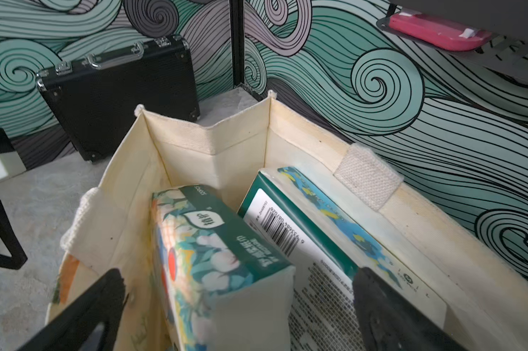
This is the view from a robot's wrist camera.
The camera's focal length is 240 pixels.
Q: Suppose the dark green pack located at (299, 226) is moved to where the floral pack located at (211, 255) now sits. Which way does it go in the image, right or left?
A: Left.
Q: Suppose this photo were printed on window glass so it reads correctly from indoors. Seen from outdoors, is the dark green pack located at (299, 226) to the left or right of the floral pack located at (211, 255)?
A: Left.
